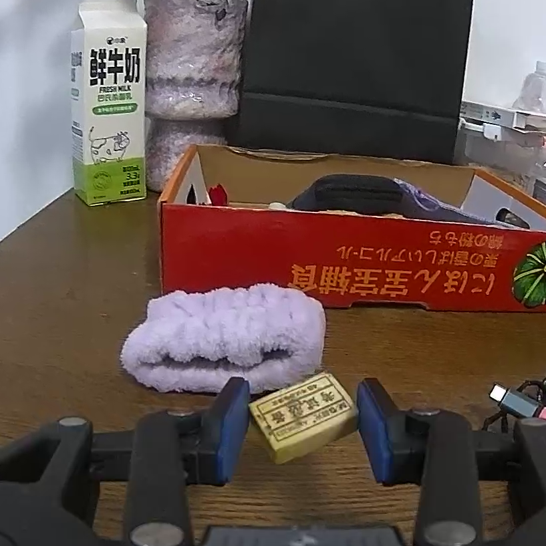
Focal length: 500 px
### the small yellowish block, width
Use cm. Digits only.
2.7

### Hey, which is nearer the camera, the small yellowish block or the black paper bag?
small yellowish block

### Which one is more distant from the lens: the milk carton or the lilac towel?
milk carton

